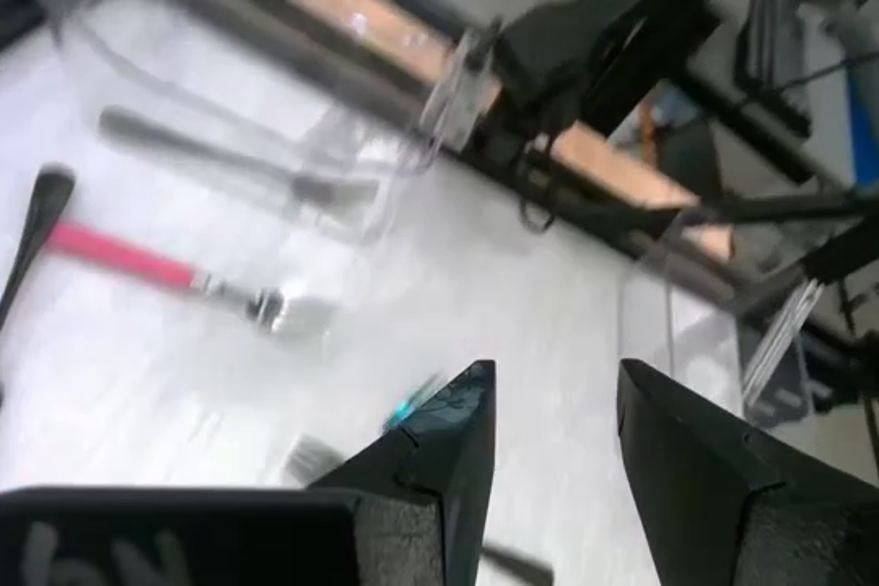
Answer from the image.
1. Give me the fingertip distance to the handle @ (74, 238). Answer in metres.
0.369 m
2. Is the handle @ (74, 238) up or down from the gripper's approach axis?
down
